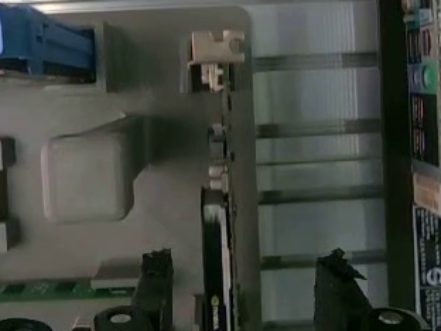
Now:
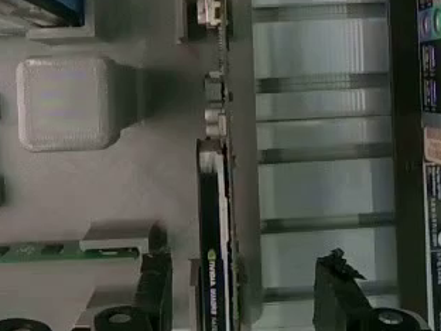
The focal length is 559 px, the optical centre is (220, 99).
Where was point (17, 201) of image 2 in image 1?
[32, 241]
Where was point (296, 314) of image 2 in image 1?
out of view
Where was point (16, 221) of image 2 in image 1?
[31, 259]
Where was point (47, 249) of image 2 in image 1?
[60, 287]
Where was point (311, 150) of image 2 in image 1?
[308, 191]
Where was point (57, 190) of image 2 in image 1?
[69, 230]
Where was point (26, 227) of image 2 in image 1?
[40, 264]
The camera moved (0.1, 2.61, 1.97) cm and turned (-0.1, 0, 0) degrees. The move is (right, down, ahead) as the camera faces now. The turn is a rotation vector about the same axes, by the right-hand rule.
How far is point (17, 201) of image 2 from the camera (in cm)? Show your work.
Same point in image 1: (32, 241)
Lens distortion: small
Without the rotation = (32, 241) rotated by (0.1, 0, 0) degrees = (32, 240)
Disparity in y = 240 - 201 = 39 px
Pixels from centre = 240 - 99 = 141 px
Depth = (focal length * move down - pixels from centre * move ahead) / disparity = (559 * 2.61 - 141 * 1.97) / 39 = (1458.99 - 277.77) / 39 = 1181.22 / 39 = 30.3 cm
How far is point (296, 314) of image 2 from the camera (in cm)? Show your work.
Same point in image 1: out of view, so can't triangulate
Depth by eye ~ 31.8 cm
